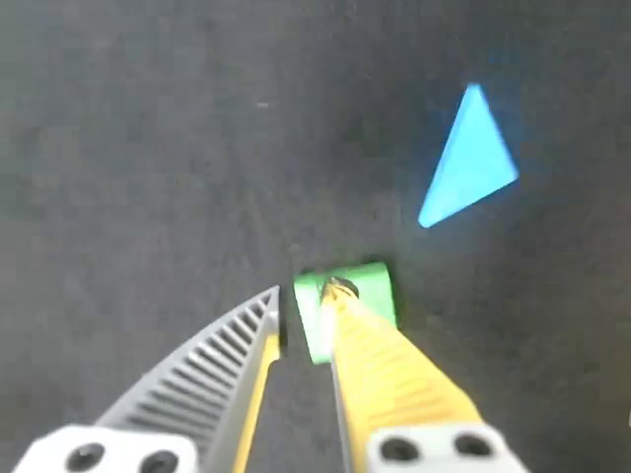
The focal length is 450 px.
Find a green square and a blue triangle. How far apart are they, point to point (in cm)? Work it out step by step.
Green square: pixel (372, 287), depth ≈ 16.0 cm
Blue triangle: pixel (471, 163), depth ≈ 14.3 cm
Difference across the image ≈ 5.1 cm
Depth difference = 16.0 - 14.3 = 1.7 cm
Straight-line distance = √(difference across the image² + depth difference²) = √(5.1² + 1.7²) = 5.4 cm
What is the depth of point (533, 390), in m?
0.19
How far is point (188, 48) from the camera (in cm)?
14.0
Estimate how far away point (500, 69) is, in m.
0.14
